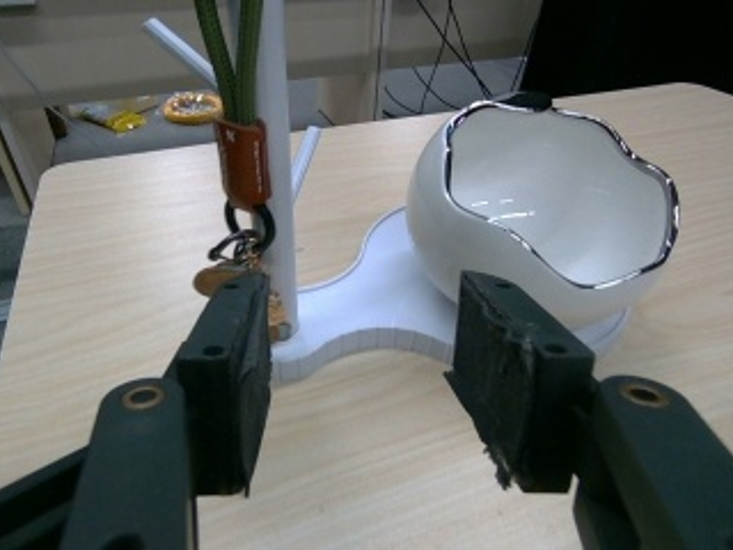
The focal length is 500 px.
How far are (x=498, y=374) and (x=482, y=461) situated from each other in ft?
0.554

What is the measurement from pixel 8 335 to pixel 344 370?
19.7 cm

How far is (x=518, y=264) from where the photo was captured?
0.228 metres

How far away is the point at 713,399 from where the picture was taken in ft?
0.918

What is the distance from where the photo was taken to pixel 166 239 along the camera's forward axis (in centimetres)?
35.4

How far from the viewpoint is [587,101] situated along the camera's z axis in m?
0.632

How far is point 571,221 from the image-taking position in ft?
1.046

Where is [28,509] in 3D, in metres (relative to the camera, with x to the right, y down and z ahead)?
(-0.041, 0.029, 0.057)

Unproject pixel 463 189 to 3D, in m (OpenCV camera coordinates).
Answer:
(0.059, -0.053, 0.312)

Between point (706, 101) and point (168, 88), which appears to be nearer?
point (706, 101)

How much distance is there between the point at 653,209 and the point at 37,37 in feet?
4.922

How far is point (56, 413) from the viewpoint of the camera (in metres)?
0.234

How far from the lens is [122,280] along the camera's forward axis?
315 mm

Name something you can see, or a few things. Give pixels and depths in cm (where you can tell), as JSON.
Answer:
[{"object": "keyring", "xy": [241, 186]}, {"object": "bowl", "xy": [555, 207], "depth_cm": 32.0}, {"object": "white stand", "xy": [278, 127], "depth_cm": 19.2}]

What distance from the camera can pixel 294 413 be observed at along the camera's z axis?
24.7cm

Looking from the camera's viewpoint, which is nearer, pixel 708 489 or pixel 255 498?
pixel 708 489

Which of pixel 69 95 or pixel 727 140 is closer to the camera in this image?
pixel 727 140

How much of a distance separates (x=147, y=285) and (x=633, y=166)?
298mm
